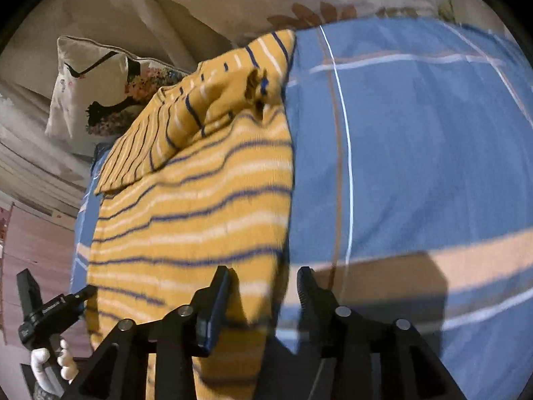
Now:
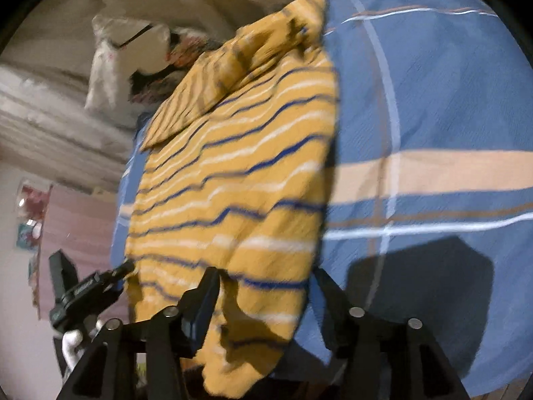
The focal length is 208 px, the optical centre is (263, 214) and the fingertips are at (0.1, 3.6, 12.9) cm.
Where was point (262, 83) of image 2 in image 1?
[214, 143]
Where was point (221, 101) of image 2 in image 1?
[172, 157]
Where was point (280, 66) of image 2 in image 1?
[234, 129]
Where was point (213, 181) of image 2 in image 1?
[162, 257]
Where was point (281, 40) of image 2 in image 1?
[238, 97]
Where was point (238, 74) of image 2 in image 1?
[190, 129]
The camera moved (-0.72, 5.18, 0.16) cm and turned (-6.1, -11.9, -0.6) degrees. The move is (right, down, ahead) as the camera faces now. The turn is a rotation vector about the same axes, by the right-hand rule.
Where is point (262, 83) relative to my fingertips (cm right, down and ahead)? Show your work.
In image 1: (214, 143)
Lens distortion: too large to triangulate
Depth by eye: about 19.4 cm
Right of the camera: about 0.0 cm
Down from the camera: about -14.4 cm
From the fingertips = (right, down, depth) - fingertips = (0.0, -14.4, 19.4) - (0.1, 3.6, 12.9) = (-0.1, -18.0, 6.5) cm
Between the fingers? no
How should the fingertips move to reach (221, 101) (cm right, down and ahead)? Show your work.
In image 1: (172, 157)
Lens distortion: too large to triangulate
Depth by eye: about 23.5 cm
Right of the camera: about -5.3 cm
Down from the camera: about -14.6 cm
From the fingertips = (right, down, depth) - fingertips = (-5.3, -14.6, 23.5) - (0.1, 3.6, 12.9) = (-5.4, -18.2, 10.6) cm
Between the fingers? no
